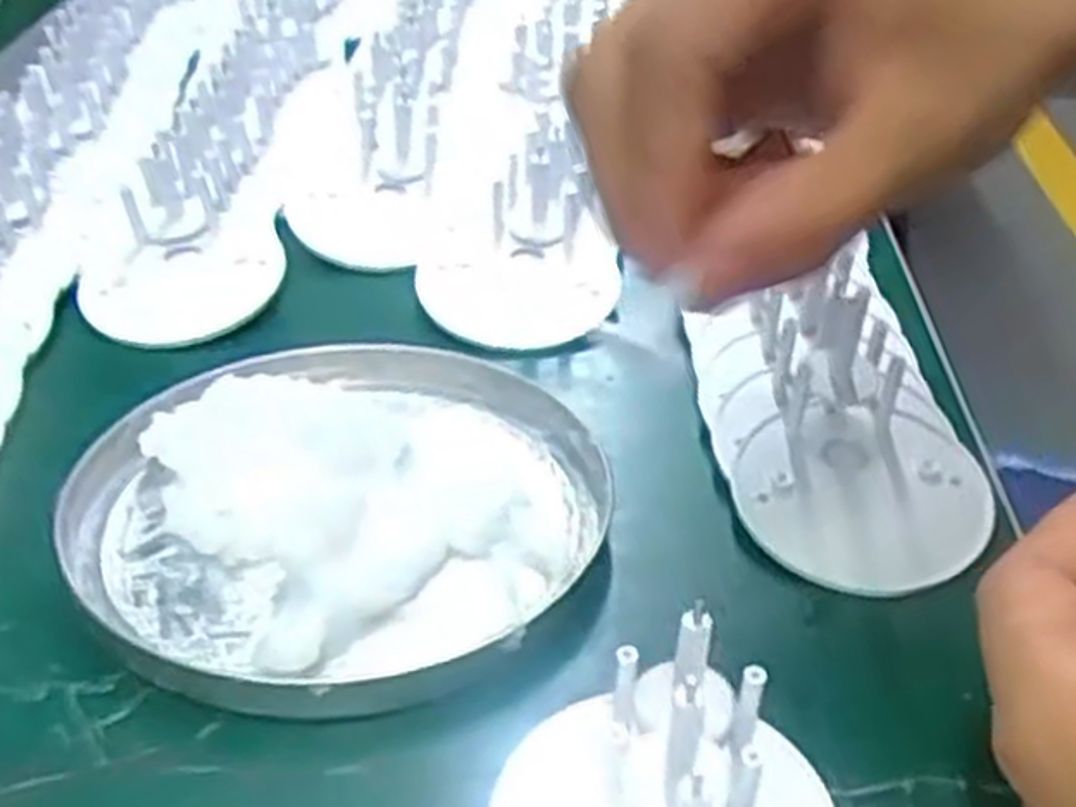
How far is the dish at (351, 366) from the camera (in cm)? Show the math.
Endpoints: (53, 524), (610, 524)
Physical span ≈ 13.7 cm
Span in the image = 610 - 53 = 557 px
Focal length ≈ 1270 px
Distance from the camera = focal length * physical span / span in the image = 1270 * 13.7 / 557 = 31.2 cm
